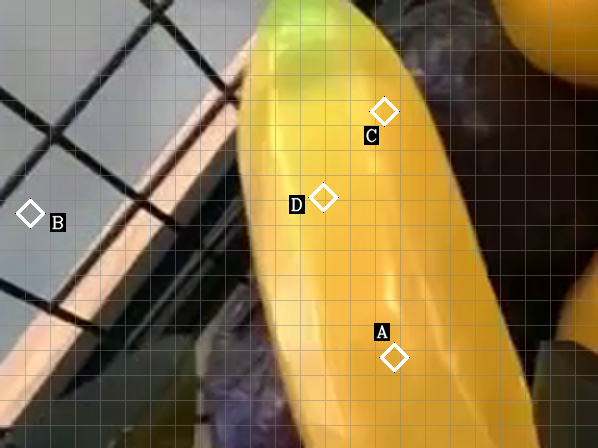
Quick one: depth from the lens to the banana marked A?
12.5 cm
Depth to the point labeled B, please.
119.2 cm
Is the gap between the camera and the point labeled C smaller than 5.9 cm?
no
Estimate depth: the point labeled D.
13.1 cm
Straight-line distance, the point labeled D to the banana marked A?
2.7 cm
